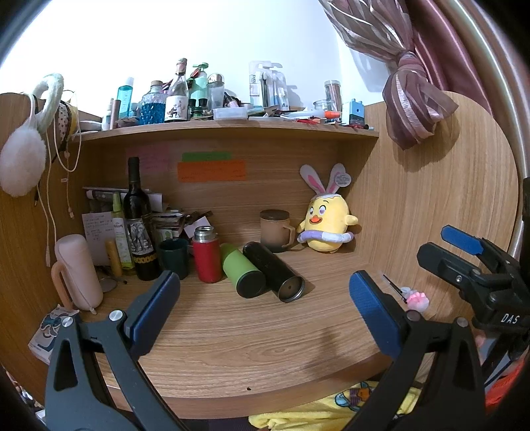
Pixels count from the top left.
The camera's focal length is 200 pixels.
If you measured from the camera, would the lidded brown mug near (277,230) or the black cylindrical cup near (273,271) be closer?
the black cylindrical cup
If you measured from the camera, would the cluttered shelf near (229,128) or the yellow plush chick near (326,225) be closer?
the cluttered shelf
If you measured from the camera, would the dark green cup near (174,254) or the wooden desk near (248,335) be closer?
the wooden desk
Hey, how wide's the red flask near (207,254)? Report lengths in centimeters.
approximately 6.1 centimeters
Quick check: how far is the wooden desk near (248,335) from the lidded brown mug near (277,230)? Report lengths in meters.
approximately 0.333 meters
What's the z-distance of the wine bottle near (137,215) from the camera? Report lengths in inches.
approximately 15.3 inches
